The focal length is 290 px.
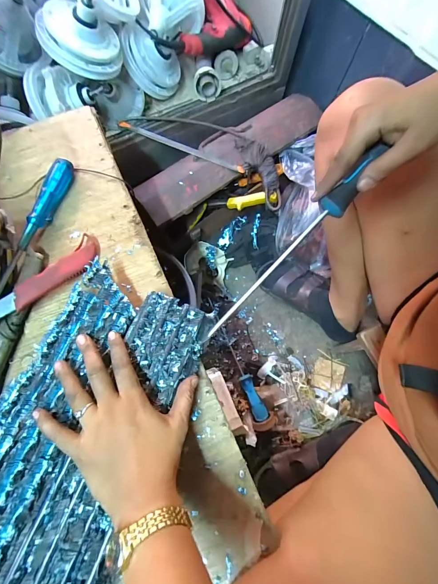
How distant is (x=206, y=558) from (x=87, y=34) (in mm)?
741

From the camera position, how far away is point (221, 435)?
332 mm

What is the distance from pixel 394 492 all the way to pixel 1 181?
639mm

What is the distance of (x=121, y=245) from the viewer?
1.247ft

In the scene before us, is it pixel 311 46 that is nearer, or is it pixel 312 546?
pixel 312 546

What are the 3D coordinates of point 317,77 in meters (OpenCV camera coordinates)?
(0.223, -0.491, 0.645)

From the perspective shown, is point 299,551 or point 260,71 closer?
point 299,551

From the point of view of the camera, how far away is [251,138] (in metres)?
0.600

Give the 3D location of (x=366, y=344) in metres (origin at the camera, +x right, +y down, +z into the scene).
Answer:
(0.267, 0.095, 0.543)

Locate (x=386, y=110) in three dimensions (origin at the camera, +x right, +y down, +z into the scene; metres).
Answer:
(0.151, -0.166, 0.263)

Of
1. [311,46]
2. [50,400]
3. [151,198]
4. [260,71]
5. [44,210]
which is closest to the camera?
[50,400]

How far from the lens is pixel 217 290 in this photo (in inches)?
27.50

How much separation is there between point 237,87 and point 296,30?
6.41 inches

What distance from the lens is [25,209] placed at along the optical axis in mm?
380

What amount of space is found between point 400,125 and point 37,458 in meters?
0.451

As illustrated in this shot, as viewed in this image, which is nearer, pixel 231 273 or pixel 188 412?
pixel 188 412

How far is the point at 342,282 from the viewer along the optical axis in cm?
54.9

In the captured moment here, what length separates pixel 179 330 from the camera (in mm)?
338

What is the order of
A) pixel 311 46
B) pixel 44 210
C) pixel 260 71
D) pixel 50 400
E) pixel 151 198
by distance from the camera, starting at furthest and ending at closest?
pixel 260 71 > pixel 311 46 > pixel 151 198 > pixel 44 210 > pixel 50 400

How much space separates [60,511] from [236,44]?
888mm

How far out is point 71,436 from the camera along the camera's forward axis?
0.263m

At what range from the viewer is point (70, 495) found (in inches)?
10.43

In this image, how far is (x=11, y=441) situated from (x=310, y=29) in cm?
86.7
